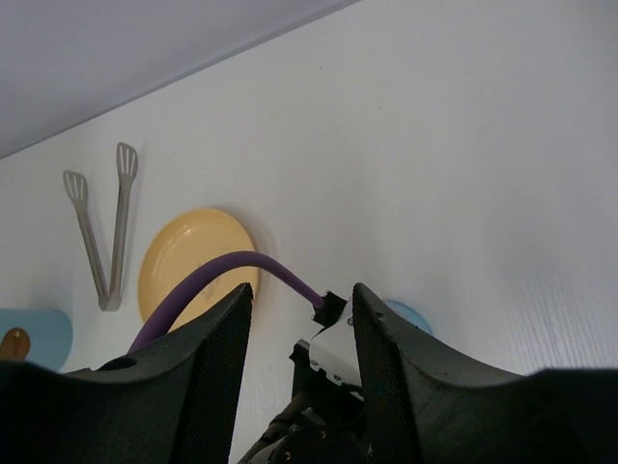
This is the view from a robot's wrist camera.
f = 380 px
Lining my fingers up with the plate at column 203, row 234 takes a sideways move of 14.6 cm left.
To be level with the plate at column 203, row 234, the gripper must still advance 26.8 cm.
